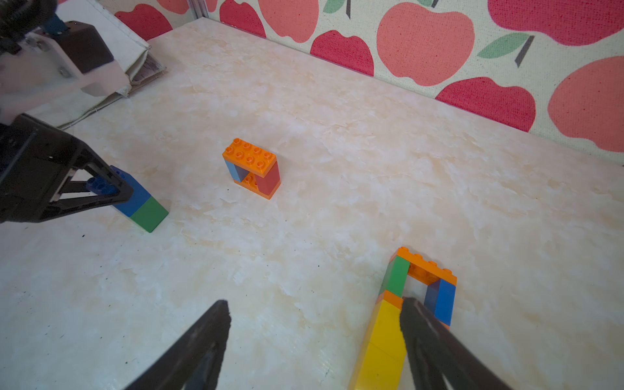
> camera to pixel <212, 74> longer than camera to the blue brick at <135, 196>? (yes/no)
yes
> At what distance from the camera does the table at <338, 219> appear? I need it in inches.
12.0 inches, roughly.
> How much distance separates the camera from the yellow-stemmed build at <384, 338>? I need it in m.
It's about 0.204 metres away.
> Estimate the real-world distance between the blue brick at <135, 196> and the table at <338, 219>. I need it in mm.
roughly 243 millimetres
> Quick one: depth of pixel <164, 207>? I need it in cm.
The camera is 30.6 centimetres from pixel <164, 207>.
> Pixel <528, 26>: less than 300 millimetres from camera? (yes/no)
no
